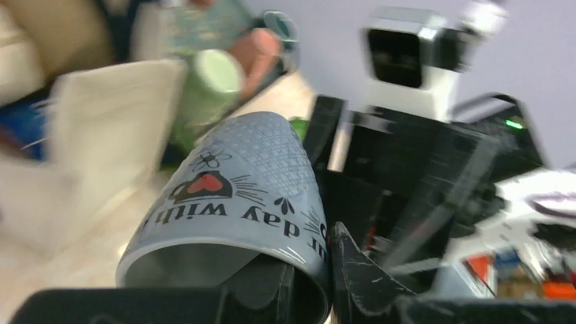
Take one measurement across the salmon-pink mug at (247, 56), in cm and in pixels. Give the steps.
Physical span ≈ 7.7 cm
Opposite edges: (232, 45), (268, 72)
Span in the image = √((268 − 232)² + (72 − 45)²) = 45 px
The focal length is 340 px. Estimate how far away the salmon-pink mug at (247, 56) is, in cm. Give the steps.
Depth = focal length × physical span / span in the image = 340 × 7.7 / 45 = 58.2 cm
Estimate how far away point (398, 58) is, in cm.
20.7
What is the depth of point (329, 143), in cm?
22.5
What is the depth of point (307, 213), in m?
0.112
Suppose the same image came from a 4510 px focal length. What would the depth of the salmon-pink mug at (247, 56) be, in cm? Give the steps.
Depth = focal length × physical span / span in the image = 4510 × 7.7 / 45 = 771.7 cm
